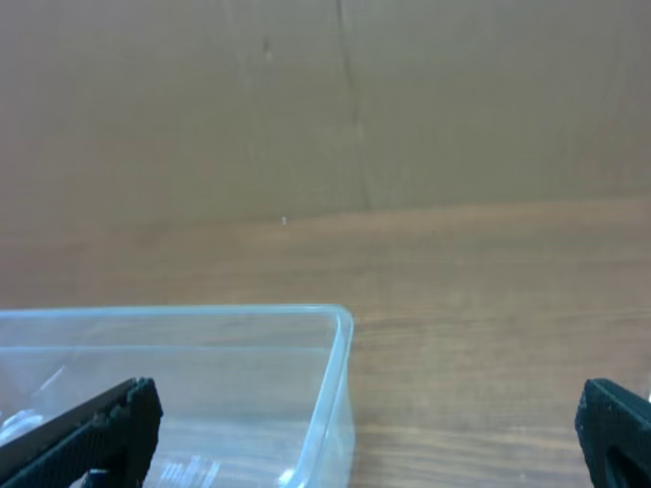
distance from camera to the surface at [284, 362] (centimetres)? About 30.7 centimetres.
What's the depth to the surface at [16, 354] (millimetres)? About 358 millimetres.
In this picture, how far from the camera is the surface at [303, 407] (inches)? About 13.0 inches.
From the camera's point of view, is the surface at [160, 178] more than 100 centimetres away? No.
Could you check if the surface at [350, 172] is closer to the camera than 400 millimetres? No.
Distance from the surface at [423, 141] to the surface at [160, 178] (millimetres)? About 398 millimetres.
